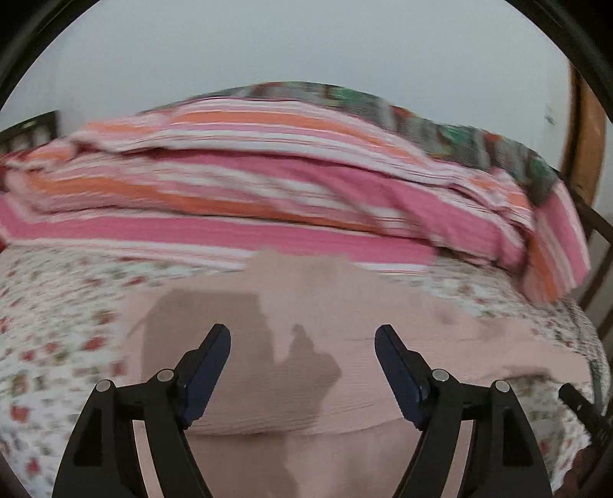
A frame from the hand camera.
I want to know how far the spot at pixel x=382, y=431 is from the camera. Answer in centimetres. Around 15 cm.
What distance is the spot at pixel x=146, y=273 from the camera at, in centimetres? The camera is 27 cm from the spot at pixel x=146, y=273.
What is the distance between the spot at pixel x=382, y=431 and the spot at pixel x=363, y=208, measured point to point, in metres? Somewhere around 0.32 m.
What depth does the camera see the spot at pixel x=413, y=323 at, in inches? The spot at pixel x=413, y=323 sits about 10 in away.
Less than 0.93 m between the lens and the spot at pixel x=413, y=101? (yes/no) yes
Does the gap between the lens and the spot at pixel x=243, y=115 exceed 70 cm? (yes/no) no
